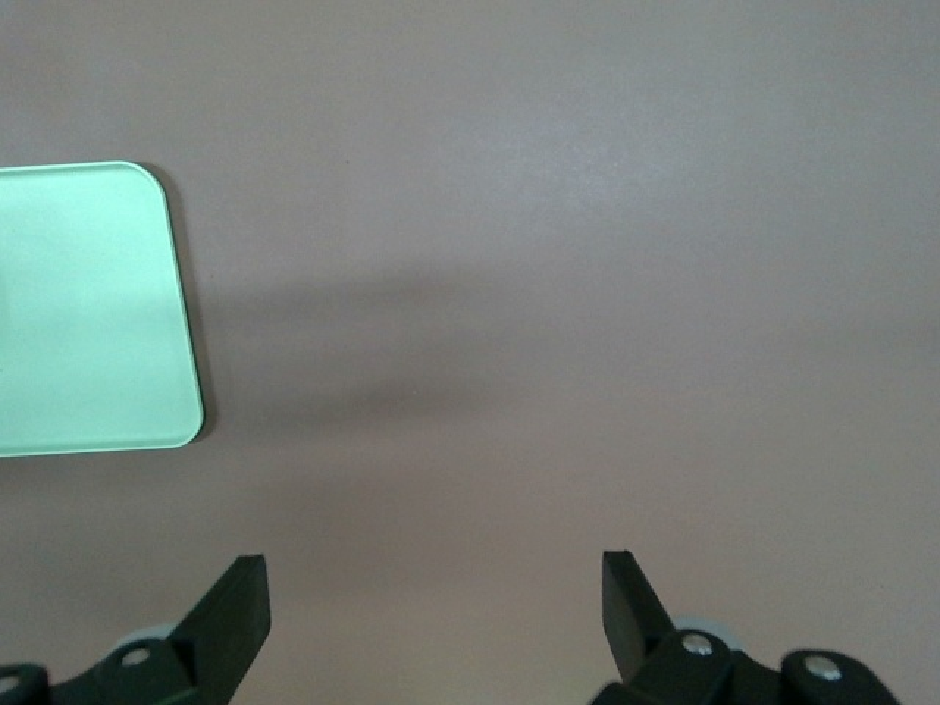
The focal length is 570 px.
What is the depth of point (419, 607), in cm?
60.0
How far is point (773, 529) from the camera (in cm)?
57.3
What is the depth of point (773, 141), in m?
0.485
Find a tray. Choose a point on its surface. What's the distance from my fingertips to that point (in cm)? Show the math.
Where the fingertips would meet: pixel (436, 561), depth ≈ 16.4 cm
Tray: pixel (96, 348), depth ≈ 53.4 cm
Ahead = object depth - fingertip depth = 53.4 - 16.4 = 37.0 cm
Right of the fingertips ≈ -34.7 cm
Down from the fingertips ≈ -6.5 cm
Total distance = √(ahead² + right² + down²) = √(37.0² + (-34.7)² + (-6.5)²) = 51.1 cm
